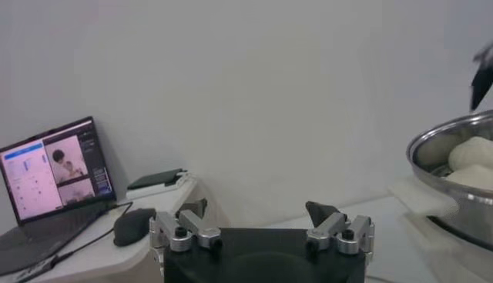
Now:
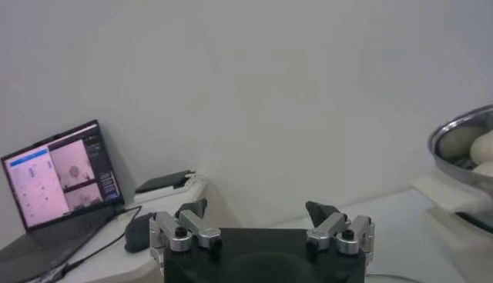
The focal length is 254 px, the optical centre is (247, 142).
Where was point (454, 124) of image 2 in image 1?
[433, 133]
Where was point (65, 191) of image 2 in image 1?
[59, 185]
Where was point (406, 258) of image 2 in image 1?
[385, 260]
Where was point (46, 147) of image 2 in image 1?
[41, 141]
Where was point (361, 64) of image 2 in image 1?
[351, 71]
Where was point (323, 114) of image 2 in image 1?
[313, 118]
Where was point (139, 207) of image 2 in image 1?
[131, 203]
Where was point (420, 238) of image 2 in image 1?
[401, 241]
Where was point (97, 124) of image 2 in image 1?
[92, 121]
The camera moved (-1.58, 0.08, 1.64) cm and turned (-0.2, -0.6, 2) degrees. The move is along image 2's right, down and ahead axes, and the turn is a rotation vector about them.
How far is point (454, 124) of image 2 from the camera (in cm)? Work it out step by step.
In image 1: (433, 133)
Lens distortion: small
Without the rotation = (433, 133) rotated by (0.2, 0.6, -2) degrees = (437, 125)
Shift in x = 437 - 454 = -17 px
Pixels from centre = 437 - 247 = 190 px
Depth = (focal length * move right - pixels from centre * move ahead) / shift = (254 * (-1.58) - 190 * 1.64) / (-17) = (-401.32 - 311.6) / (-17) = -712.92 / (-17) = 41.9 cm
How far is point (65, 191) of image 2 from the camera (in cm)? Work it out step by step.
In image 1: (59, 185)
Lens distortion: small
Without the rotation = (59, 185) rotated by (0.2, 0.6, -2) degrees = (65, 190)
Shift in y = 190 - 191 = -1 px, too small to triangulate
Depth ~ 73.4 cm
